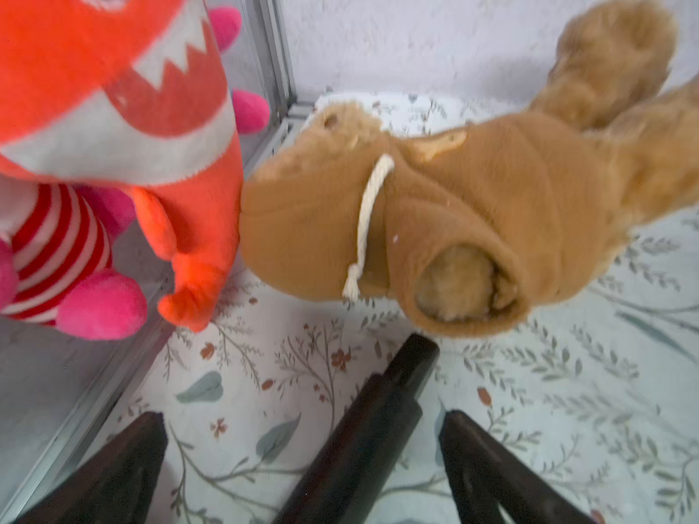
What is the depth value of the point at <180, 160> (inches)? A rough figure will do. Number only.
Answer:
5
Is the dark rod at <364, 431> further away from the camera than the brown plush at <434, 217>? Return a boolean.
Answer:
True
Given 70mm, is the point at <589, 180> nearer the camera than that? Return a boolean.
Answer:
False
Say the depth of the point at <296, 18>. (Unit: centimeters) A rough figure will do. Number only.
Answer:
36
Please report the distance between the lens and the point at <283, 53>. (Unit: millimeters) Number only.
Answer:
389
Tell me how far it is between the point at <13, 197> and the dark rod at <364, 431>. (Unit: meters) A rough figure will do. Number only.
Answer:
0.18
